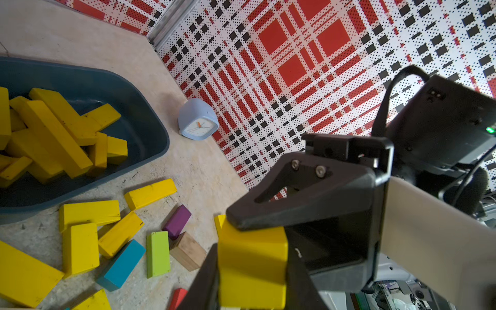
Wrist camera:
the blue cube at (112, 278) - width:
2.8 centimetres
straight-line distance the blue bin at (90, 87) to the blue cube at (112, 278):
27.9 centimetres
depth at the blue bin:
29.4 centimetres
